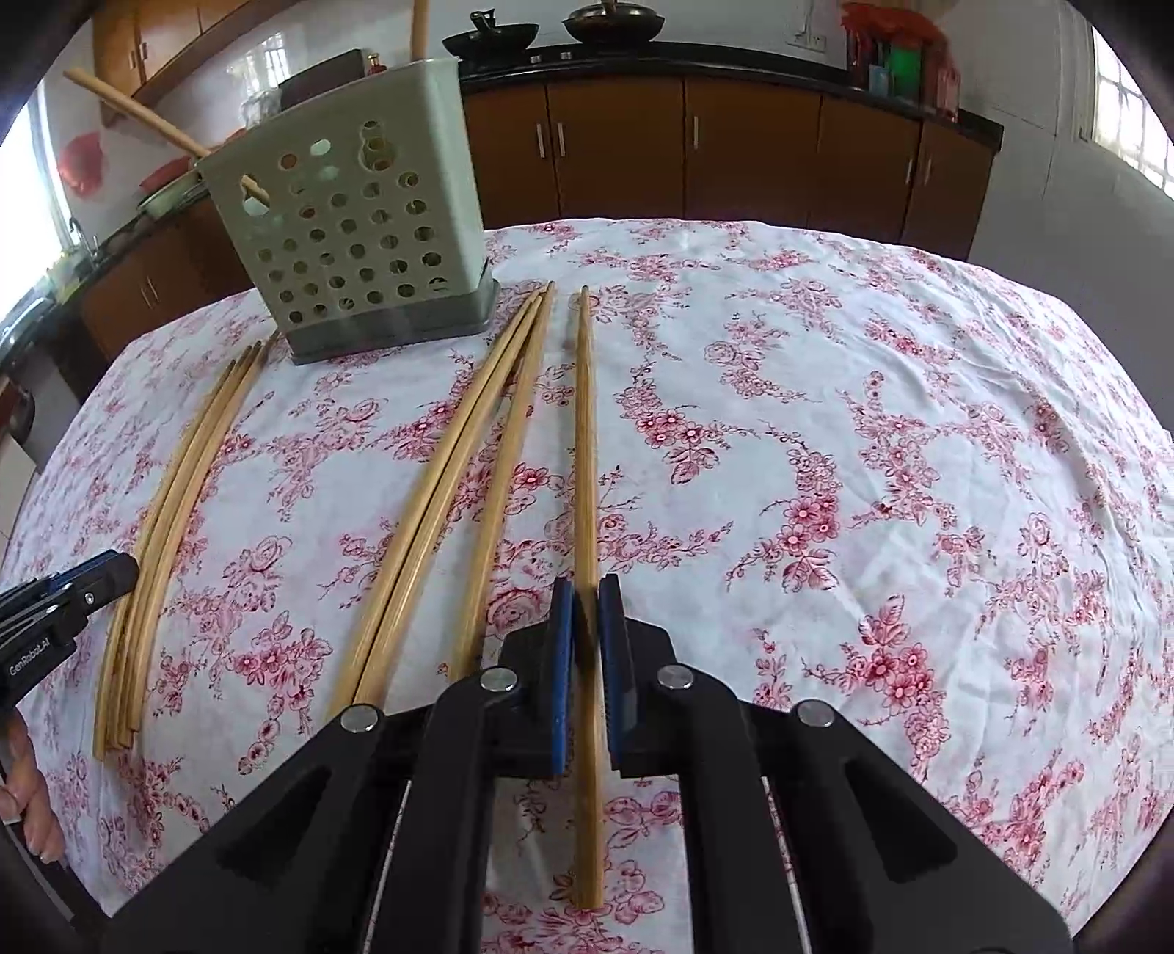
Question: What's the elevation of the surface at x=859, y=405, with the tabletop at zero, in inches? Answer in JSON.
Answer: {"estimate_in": 0.0}

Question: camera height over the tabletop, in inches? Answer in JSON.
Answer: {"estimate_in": 4.8}

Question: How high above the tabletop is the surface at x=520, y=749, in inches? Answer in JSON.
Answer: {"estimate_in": 1.7}

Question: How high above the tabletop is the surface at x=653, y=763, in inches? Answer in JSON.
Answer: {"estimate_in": 1.6}

